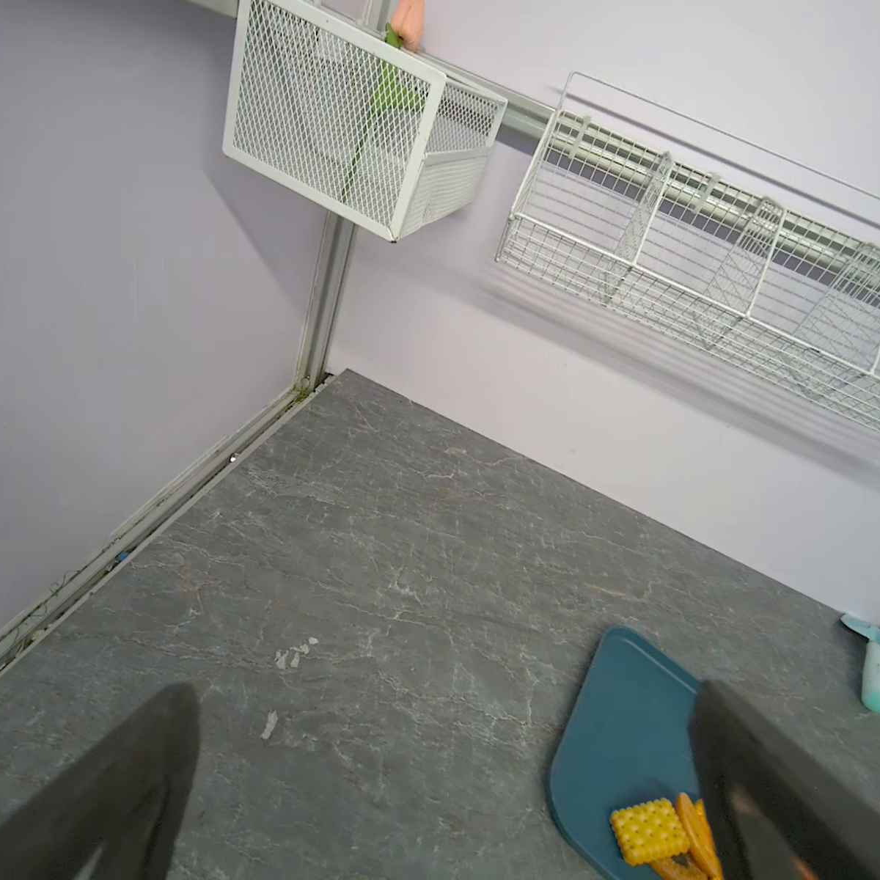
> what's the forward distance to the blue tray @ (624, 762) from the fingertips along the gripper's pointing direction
18.9 cm
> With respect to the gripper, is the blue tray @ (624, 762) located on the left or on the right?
right
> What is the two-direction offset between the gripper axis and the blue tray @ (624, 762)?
16.1 cm right, 32.6 cm down
